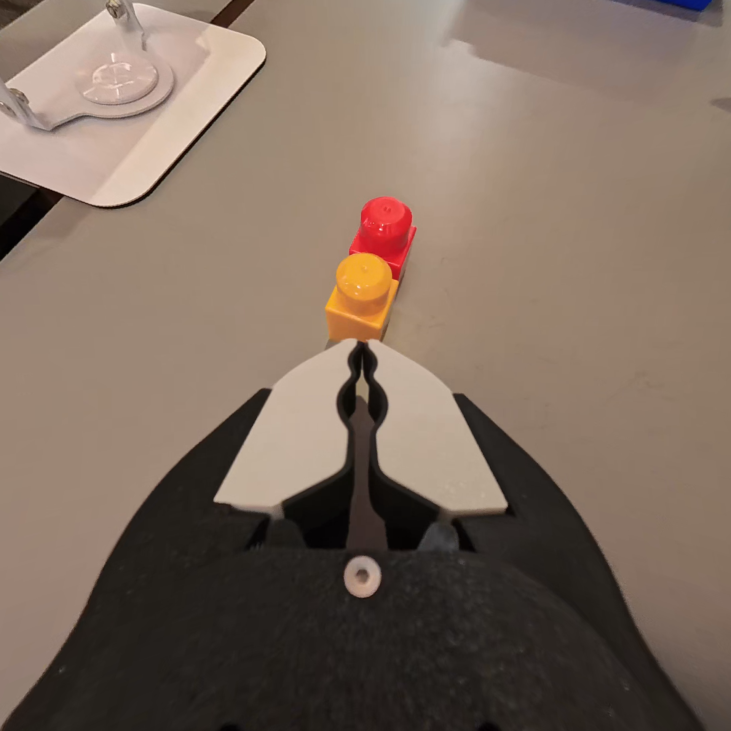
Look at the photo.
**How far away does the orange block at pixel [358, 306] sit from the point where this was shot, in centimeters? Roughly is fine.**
It's 15 cm away.

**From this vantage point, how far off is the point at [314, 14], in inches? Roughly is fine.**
Close to 12 in.

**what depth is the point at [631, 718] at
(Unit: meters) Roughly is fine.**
That's 0.04 m.

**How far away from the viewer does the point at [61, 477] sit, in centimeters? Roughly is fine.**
16 cm.

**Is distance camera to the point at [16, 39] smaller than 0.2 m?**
no

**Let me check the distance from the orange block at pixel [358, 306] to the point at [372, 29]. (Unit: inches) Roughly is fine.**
Roughly 14 in.

